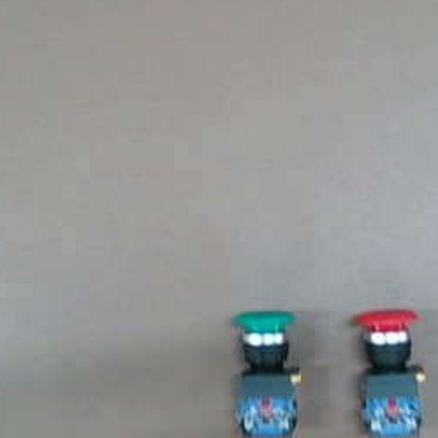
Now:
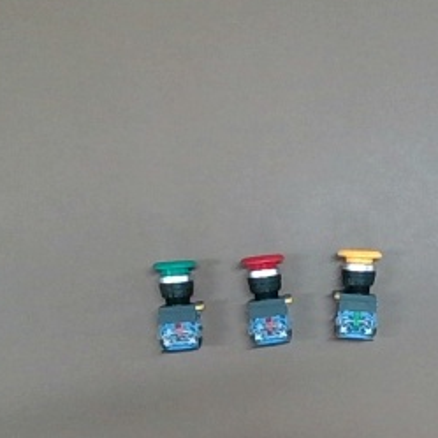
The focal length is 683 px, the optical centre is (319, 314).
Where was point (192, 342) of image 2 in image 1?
[284, 425]
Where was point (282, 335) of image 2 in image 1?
[410, 424]
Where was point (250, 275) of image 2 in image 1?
[369, 337]
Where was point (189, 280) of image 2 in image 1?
[283, 341]
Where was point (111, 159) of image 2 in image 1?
[187, 168]
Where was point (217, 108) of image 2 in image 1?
[334, 104]
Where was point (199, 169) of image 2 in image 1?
[305, 187]
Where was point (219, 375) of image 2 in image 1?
out of view
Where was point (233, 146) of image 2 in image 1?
[353, 158]
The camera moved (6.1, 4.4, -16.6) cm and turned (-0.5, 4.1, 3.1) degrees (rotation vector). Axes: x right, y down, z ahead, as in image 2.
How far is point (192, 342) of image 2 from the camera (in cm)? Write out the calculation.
Match in image 1: (284, 425)
Lens distortion: small
With the camera's turn undone = (284, 425) rotated by (0.5, -4.1, -3.1) degrees = (241, 423)
Disparity in y = 423 - 342 = 81 px
Pixels from centre = 423 - 314 = 109 px
Depth = (focal length * move down - pixels from centre * move ahead) / disparity = (683 * 4.4 - 109 * (-16.6)) / 81 = (3005.2 - (-1809.4)) / 81 = 4814.6 / 81 = 59.4 cm
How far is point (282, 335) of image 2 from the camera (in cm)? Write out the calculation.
Match in image 1: (410, 424)
Lens distortion: small
With the camera's turn undone = (410, 424) rotated by (0.5, -4.1, -3.1) degrees = (366, 413)
Disparity in x = 366 - 282 = 84 px
Pixels from centre = 366 - 319 = 47 px
Depth = (focal length * move right - pixels from centre * move ahead) / disparity = (683 * 6.1 - 47 * (-16.6)) / 84 = (4166.3 - (-780.2)) / 84 = 4946.5 / 84 = 58.9 cm
